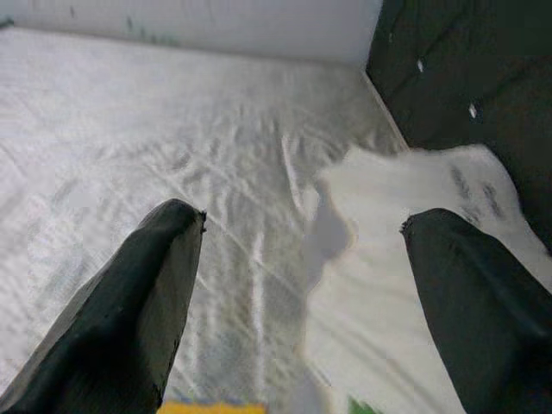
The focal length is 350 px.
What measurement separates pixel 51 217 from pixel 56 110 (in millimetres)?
377

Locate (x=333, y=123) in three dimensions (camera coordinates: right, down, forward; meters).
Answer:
(0.151, -0.213, 0.930)

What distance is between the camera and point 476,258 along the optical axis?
73 mm

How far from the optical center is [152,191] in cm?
64.9

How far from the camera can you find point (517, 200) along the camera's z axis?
1.654 ft

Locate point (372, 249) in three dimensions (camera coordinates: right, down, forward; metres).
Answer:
(0.110, 0.052, 0.405)

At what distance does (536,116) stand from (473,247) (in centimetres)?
56.3

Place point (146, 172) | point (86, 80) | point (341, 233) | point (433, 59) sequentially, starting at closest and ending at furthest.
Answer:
point (341, 233), point (146, 172), point (433, 59), point (86, 80)

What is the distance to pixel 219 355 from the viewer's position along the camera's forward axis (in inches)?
17.32

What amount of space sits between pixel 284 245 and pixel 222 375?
9.18 inches

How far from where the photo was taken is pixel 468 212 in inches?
16.98

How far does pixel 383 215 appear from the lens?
17.34 inches

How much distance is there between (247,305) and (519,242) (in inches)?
13.71

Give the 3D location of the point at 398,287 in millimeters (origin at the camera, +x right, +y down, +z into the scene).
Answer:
(125, 84, 357)

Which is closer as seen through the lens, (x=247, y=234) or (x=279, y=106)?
(x=247, y=234)

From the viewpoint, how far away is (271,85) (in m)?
1.06

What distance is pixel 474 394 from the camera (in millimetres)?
72

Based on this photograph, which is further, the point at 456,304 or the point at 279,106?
the point at 279,106

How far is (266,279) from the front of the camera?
53.7 cm

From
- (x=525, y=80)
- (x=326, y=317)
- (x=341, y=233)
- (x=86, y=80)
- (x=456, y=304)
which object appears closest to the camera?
(x=456, y=304)

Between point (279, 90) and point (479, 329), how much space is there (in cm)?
104.1

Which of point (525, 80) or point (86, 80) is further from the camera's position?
point (86, 80)

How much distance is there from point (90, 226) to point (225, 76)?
2.230 ft
